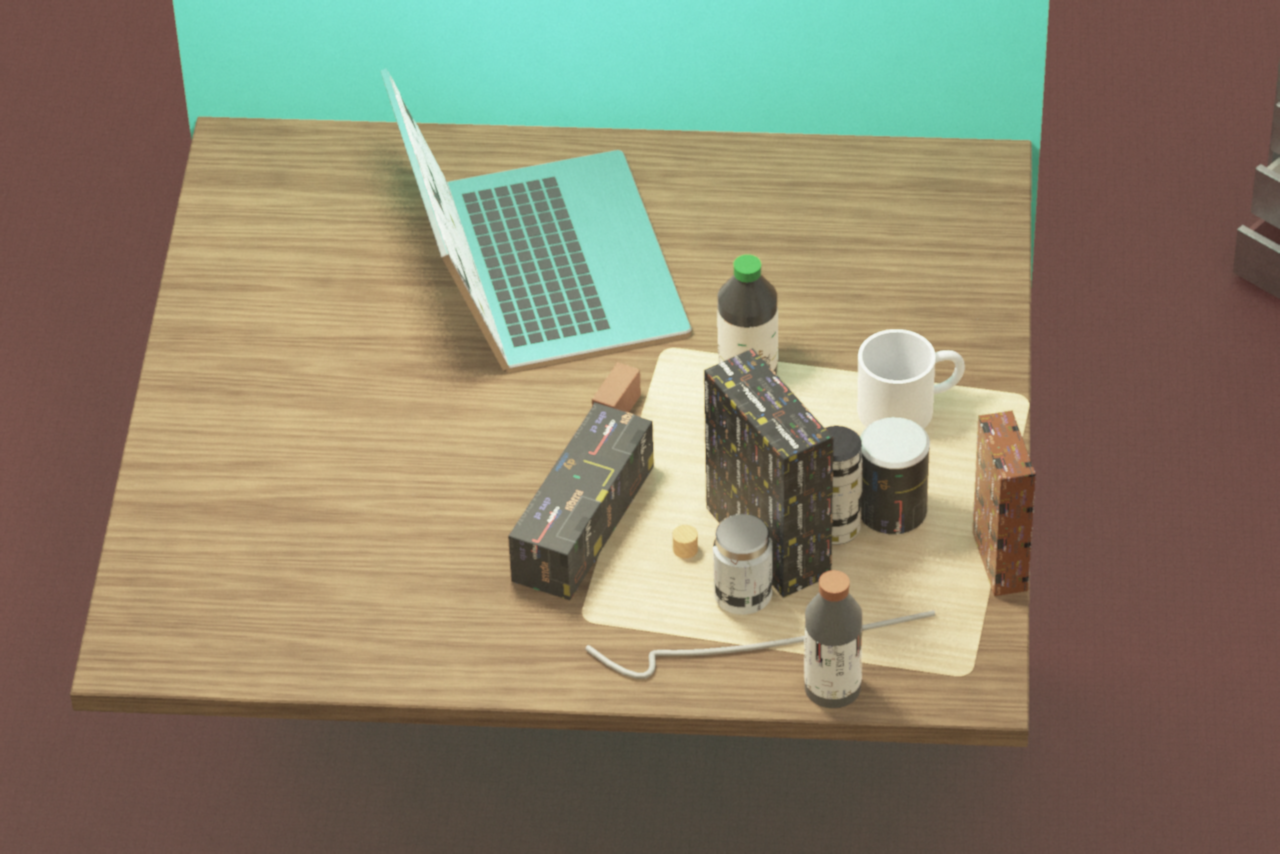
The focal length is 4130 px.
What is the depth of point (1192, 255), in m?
6.025
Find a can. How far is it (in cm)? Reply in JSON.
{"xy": [894, 476], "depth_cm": 431.0}
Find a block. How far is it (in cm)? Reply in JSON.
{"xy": [620, 388], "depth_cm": 448.8}
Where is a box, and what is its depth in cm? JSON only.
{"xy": [581, 501], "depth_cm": 432.6}
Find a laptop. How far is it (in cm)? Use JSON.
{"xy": [549, 254], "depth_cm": 468.2}
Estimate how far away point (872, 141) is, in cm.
482.3
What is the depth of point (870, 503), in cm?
435.3
